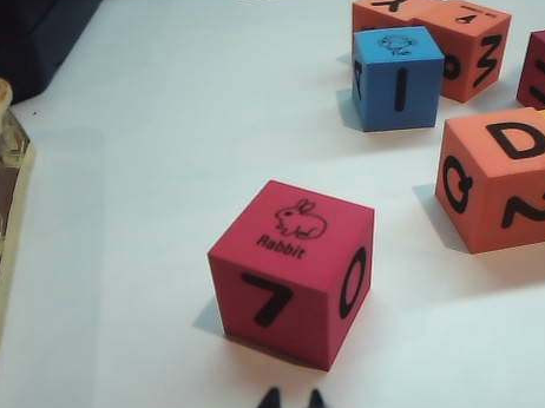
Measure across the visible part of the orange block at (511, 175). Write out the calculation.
Real span ≈ 6.9 cm
Edge pixels: (501, 111), (522, 243)
Span in pixels = √((522 - 501)² + (243 - 111)²) = 134 px
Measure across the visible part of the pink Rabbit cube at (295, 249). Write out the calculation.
Real span ≈ 6.9 cm
Edge pixels: (262, 346), (316, 192)
Span in pixels = √((316 - 262)² + (346 - 192)²) = 163 px
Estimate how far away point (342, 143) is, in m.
0.35
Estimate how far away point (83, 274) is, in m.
0.26
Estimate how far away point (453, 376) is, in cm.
22.1
